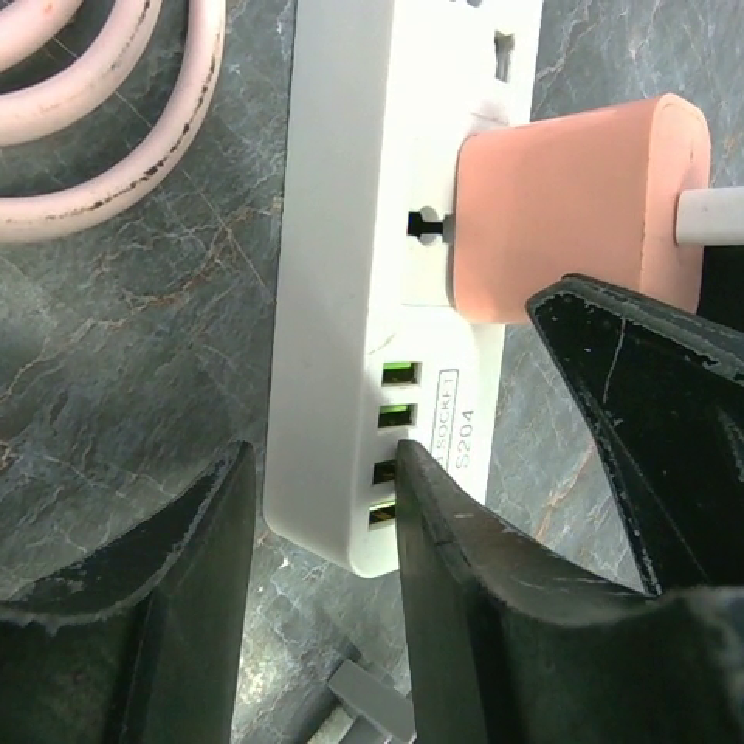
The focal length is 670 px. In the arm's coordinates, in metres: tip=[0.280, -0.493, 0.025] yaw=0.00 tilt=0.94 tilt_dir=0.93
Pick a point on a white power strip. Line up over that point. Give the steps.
White power strip: at (413, 68)
Going straight down, the gripper lands at: (321, 457)
Error right in the image ≈ 0.010 m
Error up in the image ≈ 0.080 m
Image right, in the arm's axes = (cos(yaw), sin(yaw)) = (cos(0.00), sin(0.00)) = (1.000, 0.000)
Image up, in the arm's axes = (-sin(yaw), cos(yaw)) = (0.000, 1.000)
Move = error right × image right + error up × image up = 0.010 × (1.000, 0.000) + 0.080 × (0.000, 1.000) = (0.010, 0.080) m
Goal = tip + move = (0.280, -0.493) + (0.010, 0.080) = (0.290, -0.413) m
Length of the move = √(0.010² + 0.080²) = 0.081 m
Lined up already (within 0.02 m)? 0.081 ≥ 0.02, so no
